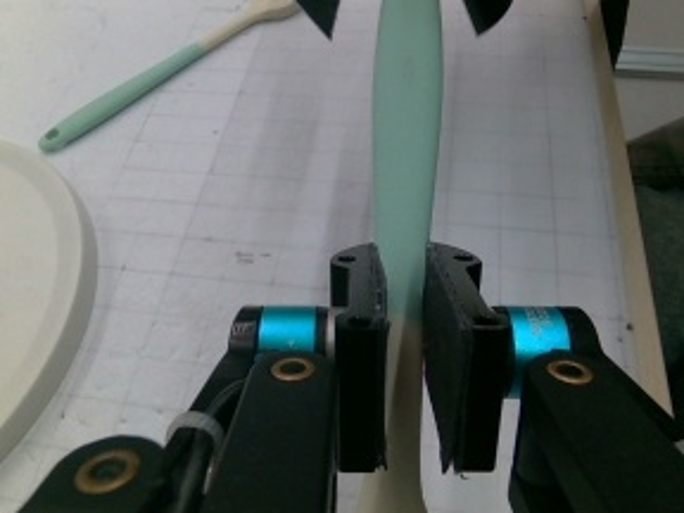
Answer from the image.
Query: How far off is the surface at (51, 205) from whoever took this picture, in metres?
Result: About 0.244 m.
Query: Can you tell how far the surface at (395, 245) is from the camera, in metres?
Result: Maybe 0.096 m.
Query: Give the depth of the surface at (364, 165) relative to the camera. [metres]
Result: It's about 0.254 m away.
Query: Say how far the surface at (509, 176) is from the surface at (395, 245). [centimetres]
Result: My estimate is 16.7 cm.
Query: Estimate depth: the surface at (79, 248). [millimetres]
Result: 230 mm from the camera.
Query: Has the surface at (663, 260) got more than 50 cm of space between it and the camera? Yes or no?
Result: No
